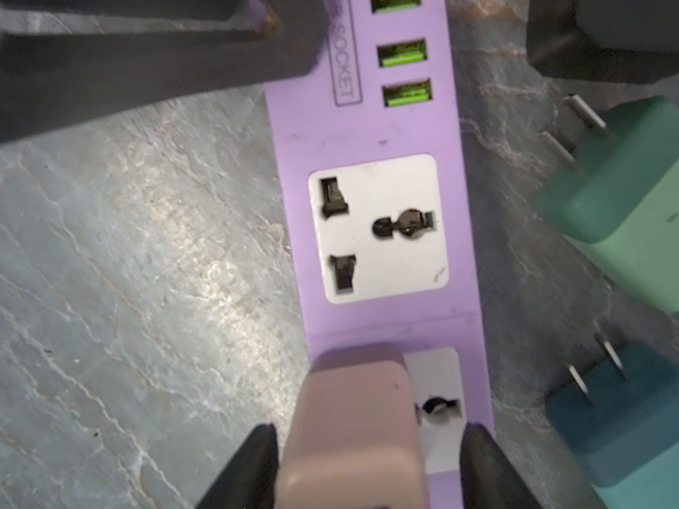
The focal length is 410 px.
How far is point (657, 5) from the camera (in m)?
0.10
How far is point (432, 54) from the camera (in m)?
0.10
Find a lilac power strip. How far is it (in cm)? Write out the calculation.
Position in the image: (354, 125)
Edge pixels: (280, 178), (462, 157)
Size in pixels = √((462 − 280)² + (178 − 157)²) = 183 px
Actual size ≈ 4.8 cm
Depth = focal length × actual size / size in pixels = 410 × 4.8 / 183 = 10.8 cm
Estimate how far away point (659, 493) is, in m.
0.12
